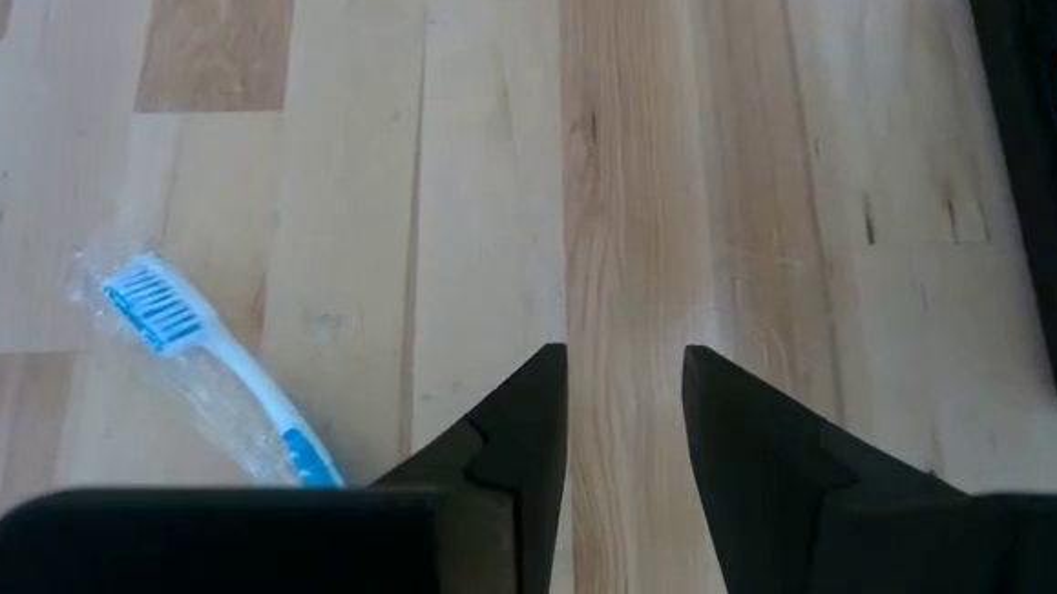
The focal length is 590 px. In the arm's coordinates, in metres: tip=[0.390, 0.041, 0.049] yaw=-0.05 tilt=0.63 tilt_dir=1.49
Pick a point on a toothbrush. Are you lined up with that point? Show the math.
Toothbrush: at (161, 304)
Spot straight below the gripper: (602, 389)
Gap right in the image ≈ -0.118 m
Gap up in the image ≈ 0.021 m
Image right, in the arm's axes = (cos(yaw), sin(yaw)) = (cos(-0.05), sin(-0.05)) = (0.999, -0.050)
Image up, in the arm's axes = (-sin(yaw), cos(yaw)) = (0.050, 0.999)
Move = gap right × image right + gap up × image up = -0.118 × (0.999, -0.050) + 0.021 × (0.050, 0.999) = (-0.117, 0.027) m
Target = tip + move = (0.390, 0.041) + (-0.117, 0.027) = (0.273, 0.068) m
Distance to move = √((-0.117)² + 0.027²) = 0.120 m
Lined up (within 0.02 m)? 0.120 ≥ 0.02, so no
